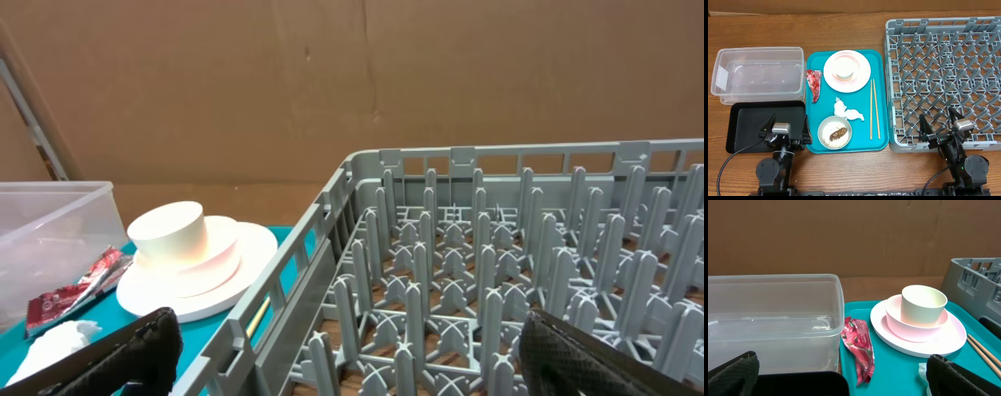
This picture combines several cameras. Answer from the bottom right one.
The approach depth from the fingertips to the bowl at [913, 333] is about 18 cm.
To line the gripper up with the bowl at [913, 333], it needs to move 12 cm right.
